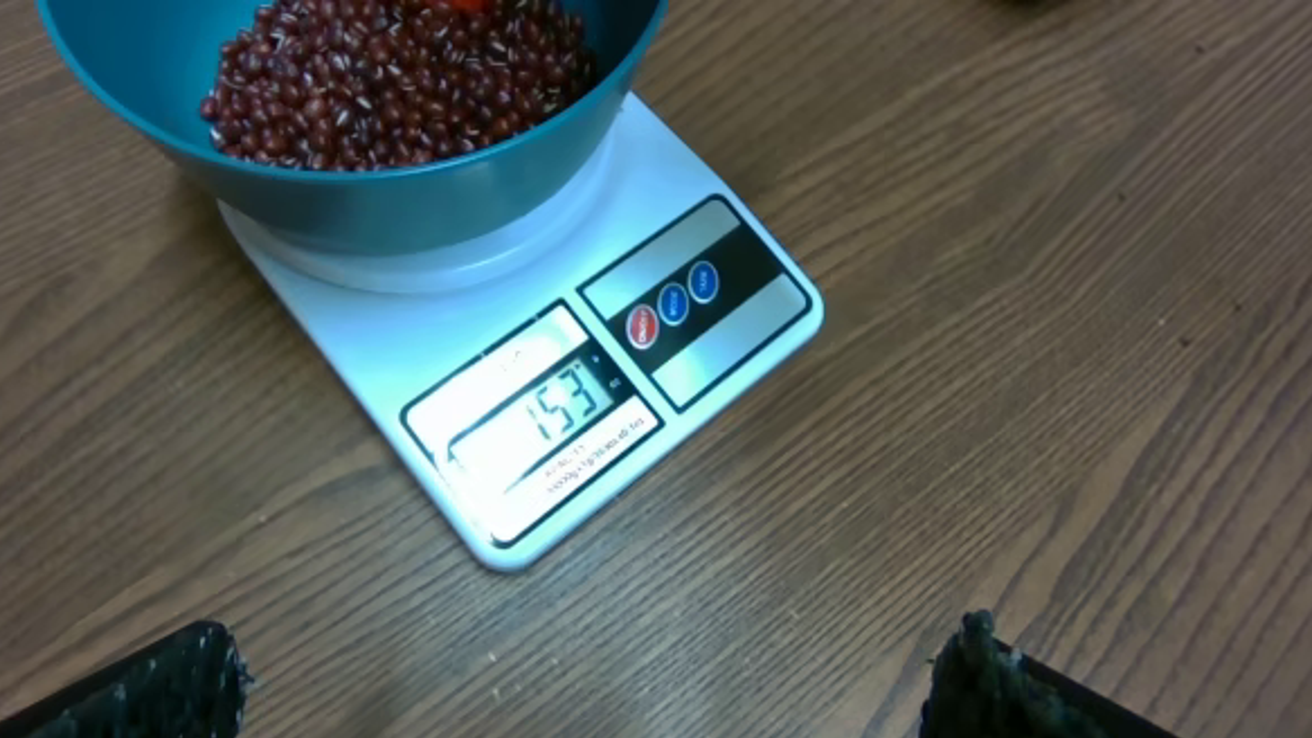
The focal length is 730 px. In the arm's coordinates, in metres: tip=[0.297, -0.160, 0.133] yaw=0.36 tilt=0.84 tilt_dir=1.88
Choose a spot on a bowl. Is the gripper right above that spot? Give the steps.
Bowl: pixel (138, 46)
Going straight down, the gripper lands at: (568, 687)
Offset right in the picture: about -0.130 m
Offset up in the picture: about 0.170 m
Picture right, in the arm's axes = (cos(yaw), sin(yaw)) = (cos(0.36), sin(0.36)) = (0.936, 0.352)
Picture up, in the arm's axes = (-sin(yaw), cos(yaw)) = (-0.352, 0.936)
Move = offset right * picture right + offset up * picture up = -0.130 * (0.936, 0.352) + 0.170 * (-0.352, 0.936) = (-0.182, 0.113) m
Goal = tip + move = (0.297, -0.160) + (-0.182, 0.113) = (0.115, -0.047) m
Length of the move = sqrt((-0.182)^2 + 0.113^2) = 0.214 m
Lined up (within 0.02 m)? 0.214 >= 0.02, so no
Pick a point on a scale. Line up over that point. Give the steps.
Scale: pixel (538, 349)
Going straight down, the gripper lands at: (568, 687)
Offset right in the picture: about -0.012 m
Offset up in the picture: about 0.104 m
Picture right, in the arm's axes = (cos(yaw), sin(yaw)) = (cos(0.36), sin(0.36)) = (0.936, 0.352)
Picture up, in the arm's axes = (-sin(yaw), cos(yaw)) = (-0.352, 0.936)
Move = offset right * picture right + offset up * picture up = -0.012 * (0.936, 0.352) + 0.104 * (-0.352, 0.936) = (-0.048, 0.093) m
Goal = tip + move = (0.297, -0.160) + (-0.048, 0.093) = (0.249, -0.067) m
Length of the move = sqrt((-0.048)^2 + 0.093^2) = 0.105 m
Lined up already (within 0.02 m)? 0.105 >= 0.02, so no
